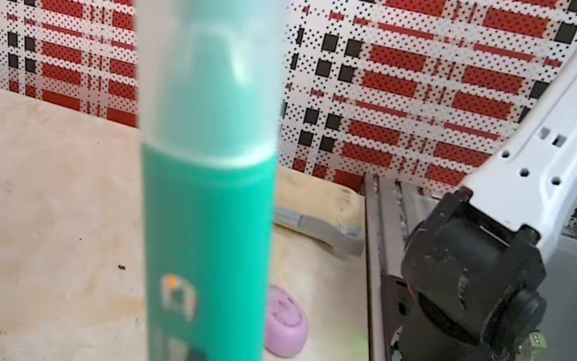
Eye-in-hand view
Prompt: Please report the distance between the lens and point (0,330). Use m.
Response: Around 0.363 m

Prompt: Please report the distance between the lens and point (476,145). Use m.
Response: Around 0.701 m

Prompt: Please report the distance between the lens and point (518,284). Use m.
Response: Around 0.361 m

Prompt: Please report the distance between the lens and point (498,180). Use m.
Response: Around 0.377 m

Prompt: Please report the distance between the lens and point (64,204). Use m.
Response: Around 0.499 m

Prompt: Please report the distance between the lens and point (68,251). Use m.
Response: Around 0.448 m

